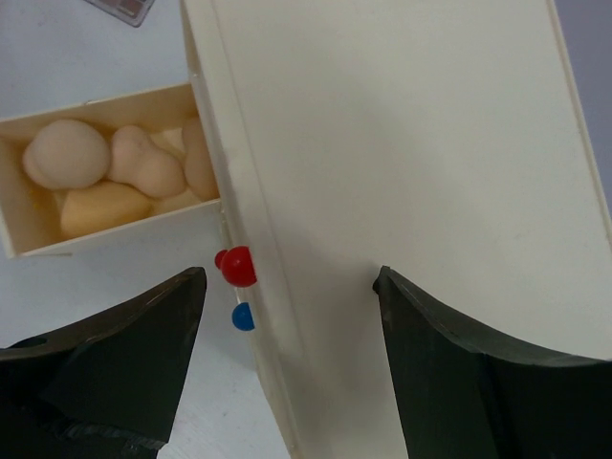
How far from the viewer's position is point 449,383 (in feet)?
0.253

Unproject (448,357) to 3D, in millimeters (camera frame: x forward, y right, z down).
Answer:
(78, 30, 26)

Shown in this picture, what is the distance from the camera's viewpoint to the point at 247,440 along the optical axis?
0.361m

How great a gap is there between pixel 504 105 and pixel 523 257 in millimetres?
69

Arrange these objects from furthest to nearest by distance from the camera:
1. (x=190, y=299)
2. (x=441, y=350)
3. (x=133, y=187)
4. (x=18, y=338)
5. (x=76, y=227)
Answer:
(x=18, y=338)
(x=133, y=187)
(x=76, y=227)
(x=190, y=299)
(x=441, y=350)

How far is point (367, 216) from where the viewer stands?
0.485ft

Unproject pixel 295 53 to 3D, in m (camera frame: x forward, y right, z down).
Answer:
(0.144, -0.004, -0.070)

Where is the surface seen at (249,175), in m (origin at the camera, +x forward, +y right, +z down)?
(0.137, -0.021, -0.022)

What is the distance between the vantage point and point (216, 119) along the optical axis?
135 mm

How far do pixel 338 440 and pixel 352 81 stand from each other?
0.139 m

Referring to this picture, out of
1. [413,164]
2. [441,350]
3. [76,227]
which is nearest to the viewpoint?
[441,350]

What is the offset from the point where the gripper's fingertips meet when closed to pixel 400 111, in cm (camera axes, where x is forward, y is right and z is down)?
(0.5, 4.5, -6.8)

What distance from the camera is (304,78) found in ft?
0.474

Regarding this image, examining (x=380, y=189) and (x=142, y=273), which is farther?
(x=142, y=273)

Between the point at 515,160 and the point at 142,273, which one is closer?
the point at 515,160

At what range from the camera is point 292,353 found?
0.450 ft

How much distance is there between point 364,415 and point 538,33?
0.622 ft

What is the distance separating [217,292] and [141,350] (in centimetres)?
27.4

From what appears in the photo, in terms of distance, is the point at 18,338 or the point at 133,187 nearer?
the point at 133,187

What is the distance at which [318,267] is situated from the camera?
142 mm

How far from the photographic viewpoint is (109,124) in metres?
0.232

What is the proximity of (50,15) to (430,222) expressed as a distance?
0.393 meters

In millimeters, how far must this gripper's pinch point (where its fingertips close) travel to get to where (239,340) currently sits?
240

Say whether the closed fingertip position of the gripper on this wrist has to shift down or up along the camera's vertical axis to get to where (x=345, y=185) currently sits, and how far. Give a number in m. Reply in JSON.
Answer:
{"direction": "up", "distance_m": 0.036}

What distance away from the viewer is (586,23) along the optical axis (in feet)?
1.374

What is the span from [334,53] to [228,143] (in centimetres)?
5.7

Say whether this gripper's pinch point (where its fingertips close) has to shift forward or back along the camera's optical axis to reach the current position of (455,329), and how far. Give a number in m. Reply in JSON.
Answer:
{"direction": "back", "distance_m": 0.063}
